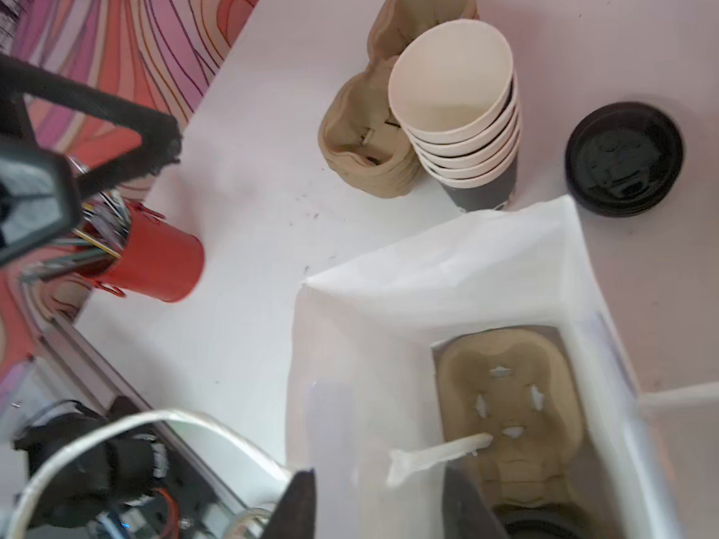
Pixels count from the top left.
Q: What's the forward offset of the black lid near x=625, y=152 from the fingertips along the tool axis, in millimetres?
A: Around 325 millimetres.
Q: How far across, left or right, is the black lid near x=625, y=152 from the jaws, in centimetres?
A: Right 22.5 centimetres.
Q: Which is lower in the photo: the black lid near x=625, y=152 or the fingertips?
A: The fingertips.
